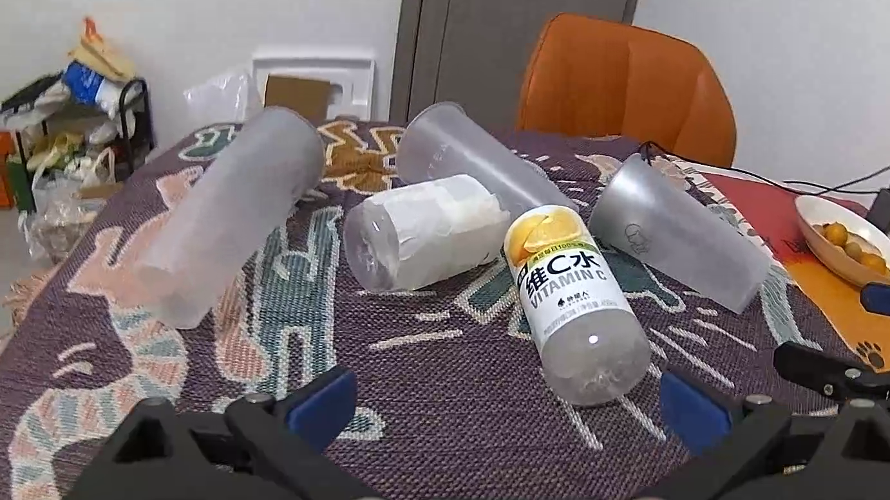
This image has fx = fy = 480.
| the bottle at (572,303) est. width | 2 in |
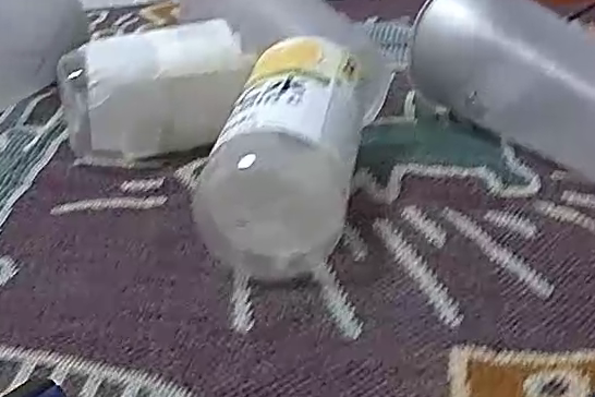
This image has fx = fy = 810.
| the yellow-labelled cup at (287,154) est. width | 2 in |
